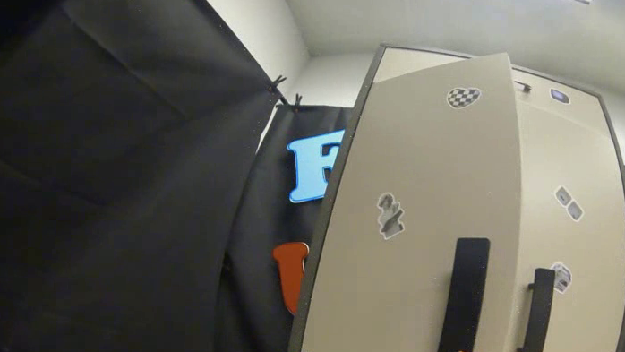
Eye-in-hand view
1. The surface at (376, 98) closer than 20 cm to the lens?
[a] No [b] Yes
[a]
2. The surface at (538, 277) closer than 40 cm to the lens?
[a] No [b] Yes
[b]
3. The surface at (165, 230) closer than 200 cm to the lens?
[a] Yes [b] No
[a]
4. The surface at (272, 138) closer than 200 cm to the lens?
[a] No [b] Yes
[b]
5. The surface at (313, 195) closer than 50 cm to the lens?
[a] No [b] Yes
[a]
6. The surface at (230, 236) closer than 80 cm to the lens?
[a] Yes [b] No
[b]
